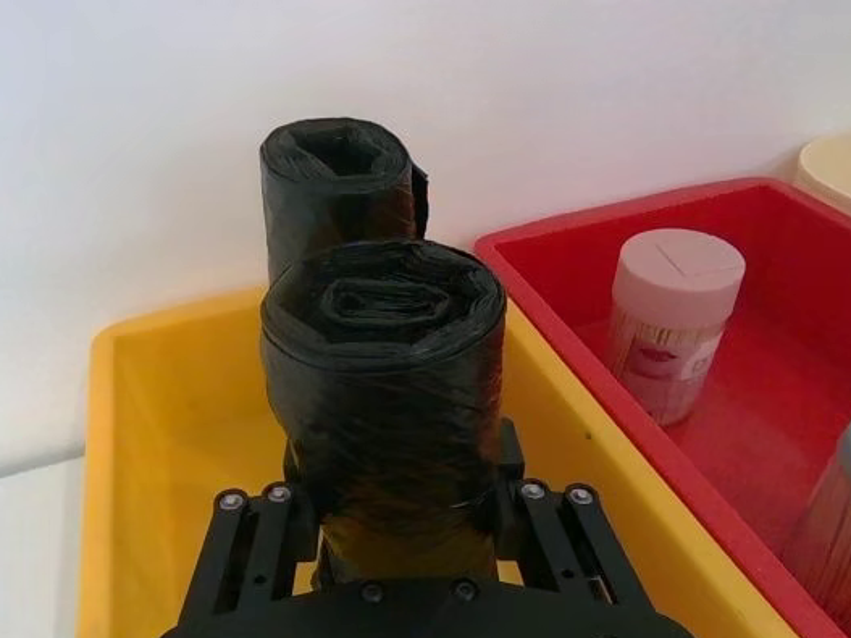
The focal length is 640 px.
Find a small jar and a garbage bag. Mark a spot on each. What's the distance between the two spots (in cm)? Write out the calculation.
Small jar: at (680, 275), depth ≈ 26.7 cm
Garbage bag: at (381, 331), depth ≈ 13.3 cm
Gap across the image ≈ 13.1 cm
Depth gap = 26.7 - 13.3 = 13.4 cm
Distance = √(gap across the image² + depth gap²) = √(13.1² + 13.4²) = 18.7 cm
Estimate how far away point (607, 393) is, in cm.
23.5
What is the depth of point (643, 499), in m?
0.199
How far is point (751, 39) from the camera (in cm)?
32.6
